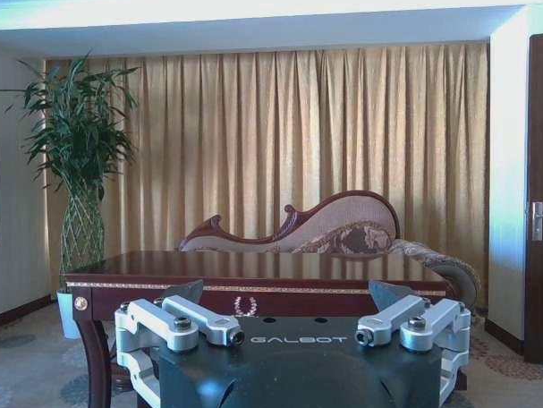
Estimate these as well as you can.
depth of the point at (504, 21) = 8.0 feet
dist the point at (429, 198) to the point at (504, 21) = 4.6 feet
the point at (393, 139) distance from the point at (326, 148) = 1.9 feet
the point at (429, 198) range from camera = 10.2 feet
